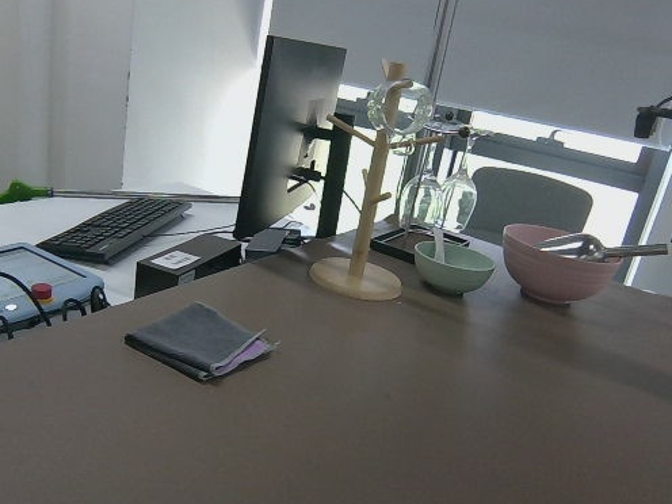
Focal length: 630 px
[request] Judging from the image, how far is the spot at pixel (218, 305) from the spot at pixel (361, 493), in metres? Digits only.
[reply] 0.374
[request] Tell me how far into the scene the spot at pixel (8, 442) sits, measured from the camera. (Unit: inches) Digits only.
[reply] 19.5
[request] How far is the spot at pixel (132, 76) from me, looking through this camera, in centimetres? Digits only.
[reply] 224.7
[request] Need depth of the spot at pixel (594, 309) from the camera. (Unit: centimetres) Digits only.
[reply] 109.7
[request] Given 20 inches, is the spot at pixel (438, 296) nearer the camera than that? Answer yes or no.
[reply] No.
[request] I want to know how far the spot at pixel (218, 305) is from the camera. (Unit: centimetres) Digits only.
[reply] 82.5
